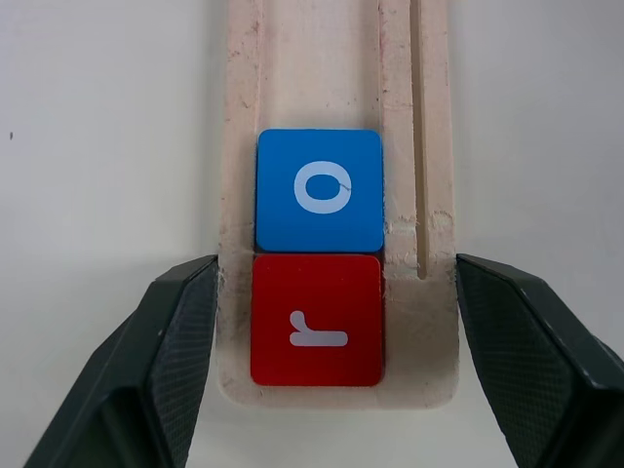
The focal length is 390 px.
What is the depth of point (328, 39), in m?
0.110
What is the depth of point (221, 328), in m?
0.095
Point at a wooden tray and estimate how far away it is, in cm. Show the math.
Location: (315, 63)
Edge pixels: (221, 204), (452, 204)
Size in the image = 452 - 221 = 231 px
Real size ≈ 6.0 cm
Depth = focal length × real size / size in the image = 390 × 6.0 / 231 = 10.1 cm
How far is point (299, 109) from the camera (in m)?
0.107
